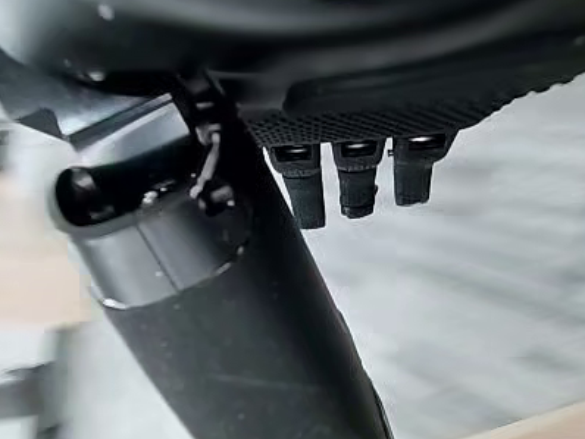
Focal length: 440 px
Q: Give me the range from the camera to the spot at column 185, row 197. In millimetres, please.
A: About 58 millimetres from the camera.
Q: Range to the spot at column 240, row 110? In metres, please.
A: The depth is 0.066 metres.
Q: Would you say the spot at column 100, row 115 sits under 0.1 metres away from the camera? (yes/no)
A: yes
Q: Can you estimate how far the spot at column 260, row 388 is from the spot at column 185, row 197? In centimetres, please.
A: About 3.4 centimetres.
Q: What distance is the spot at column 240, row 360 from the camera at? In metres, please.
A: The depth is 0.068 metres.
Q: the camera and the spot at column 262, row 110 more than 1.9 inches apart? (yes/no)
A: yes
